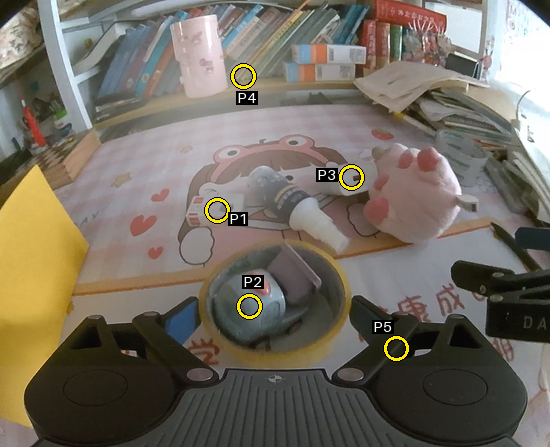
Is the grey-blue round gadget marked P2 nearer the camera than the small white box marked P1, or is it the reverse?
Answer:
grey-blue round gadget
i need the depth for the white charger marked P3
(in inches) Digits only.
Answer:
8.4
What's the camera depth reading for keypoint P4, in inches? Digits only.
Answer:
18.2
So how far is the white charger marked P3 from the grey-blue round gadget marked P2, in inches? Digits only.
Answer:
5.7
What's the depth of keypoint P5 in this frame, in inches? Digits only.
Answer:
2.7
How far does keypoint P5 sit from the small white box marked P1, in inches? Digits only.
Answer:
7.8
